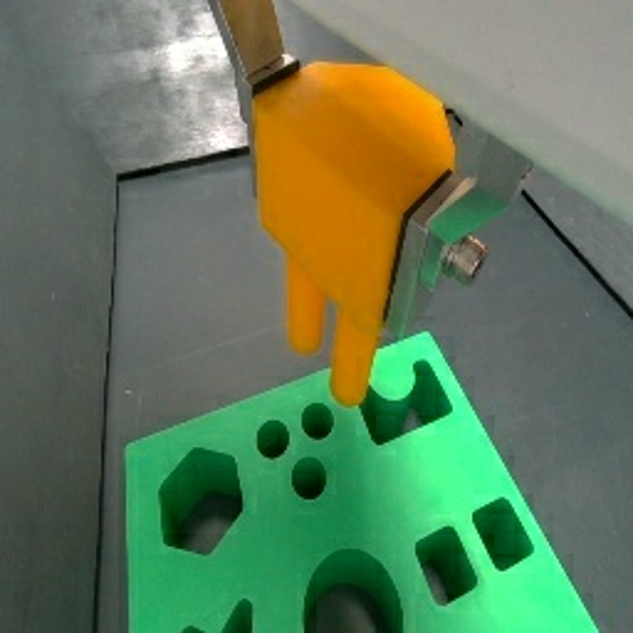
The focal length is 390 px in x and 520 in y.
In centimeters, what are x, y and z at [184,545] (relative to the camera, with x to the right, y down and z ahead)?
(-8.7, 11.8, 26.7)

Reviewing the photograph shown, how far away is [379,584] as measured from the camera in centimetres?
23.0

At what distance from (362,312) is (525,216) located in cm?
41.6

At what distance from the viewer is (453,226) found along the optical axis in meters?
0.108

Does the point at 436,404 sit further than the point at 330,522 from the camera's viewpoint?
Yes

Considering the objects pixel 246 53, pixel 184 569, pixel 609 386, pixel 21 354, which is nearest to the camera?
pixel 246 53

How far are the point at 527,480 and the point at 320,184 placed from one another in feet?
0.863

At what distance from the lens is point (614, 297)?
0.396m

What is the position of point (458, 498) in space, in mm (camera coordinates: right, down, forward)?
(91, 82, 235)

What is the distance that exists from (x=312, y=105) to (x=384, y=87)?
0.099 ft

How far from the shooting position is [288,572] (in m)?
0.214

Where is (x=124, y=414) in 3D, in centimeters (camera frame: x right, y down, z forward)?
(-15.4, 6.0, 32.3)

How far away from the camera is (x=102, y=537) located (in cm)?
27.0

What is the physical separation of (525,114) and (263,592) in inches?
8.18

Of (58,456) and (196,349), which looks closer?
(58,456)

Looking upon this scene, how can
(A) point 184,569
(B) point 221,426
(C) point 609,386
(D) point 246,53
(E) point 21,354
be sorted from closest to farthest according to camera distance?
1. (D) point 246,53
2. (A) point 184,569
3. (B) point 221,426
4. (E) point 21,354
5. (C) point 609,386

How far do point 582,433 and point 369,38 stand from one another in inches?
13.22

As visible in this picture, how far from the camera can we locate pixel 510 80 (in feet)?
0.217

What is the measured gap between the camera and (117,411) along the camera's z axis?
32.5 cm

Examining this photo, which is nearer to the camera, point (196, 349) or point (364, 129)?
point (364, 129)

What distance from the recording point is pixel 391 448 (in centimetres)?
25.3

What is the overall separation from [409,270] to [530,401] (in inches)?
10.63

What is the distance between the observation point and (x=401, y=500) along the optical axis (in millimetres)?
235
